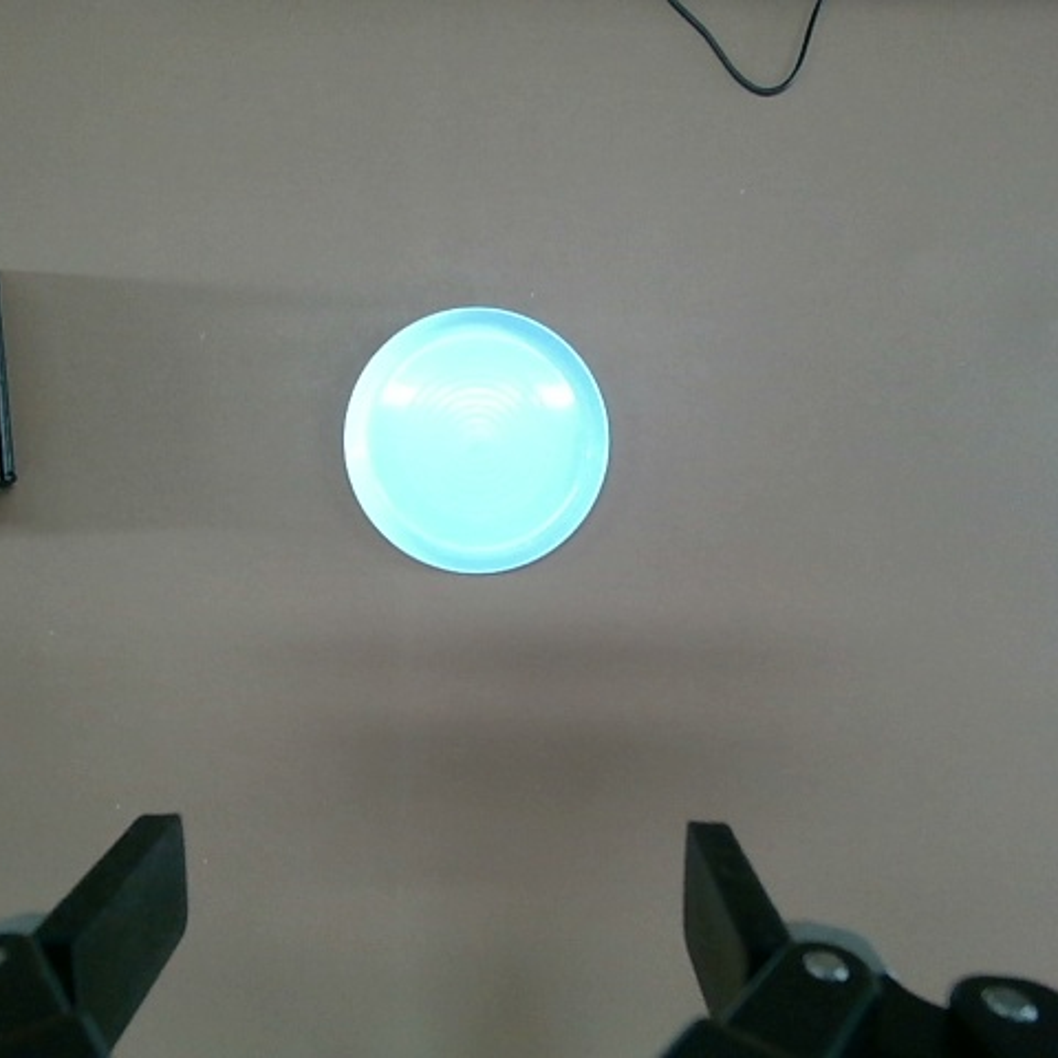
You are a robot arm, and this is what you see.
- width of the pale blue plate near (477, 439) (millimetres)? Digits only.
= 185
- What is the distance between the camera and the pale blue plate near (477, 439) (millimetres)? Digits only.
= 607
